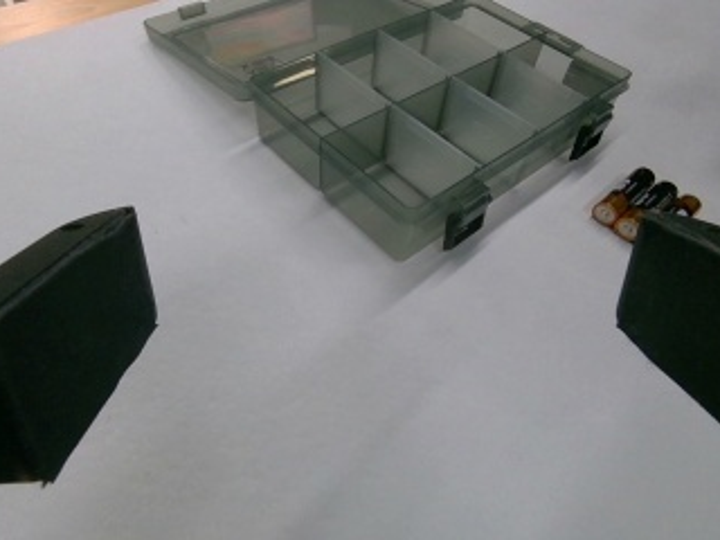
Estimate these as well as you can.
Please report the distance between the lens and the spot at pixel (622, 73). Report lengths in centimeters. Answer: roughly 30.2 cm
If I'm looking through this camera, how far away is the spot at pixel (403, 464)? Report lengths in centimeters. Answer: roughly 19.1 cm
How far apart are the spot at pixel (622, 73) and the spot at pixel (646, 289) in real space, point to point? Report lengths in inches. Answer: roughly 10.8 in
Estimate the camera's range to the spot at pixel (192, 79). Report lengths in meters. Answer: roughly 0.332 m
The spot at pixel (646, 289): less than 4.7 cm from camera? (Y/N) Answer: N
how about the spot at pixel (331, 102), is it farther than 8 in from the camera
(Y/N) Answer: Y
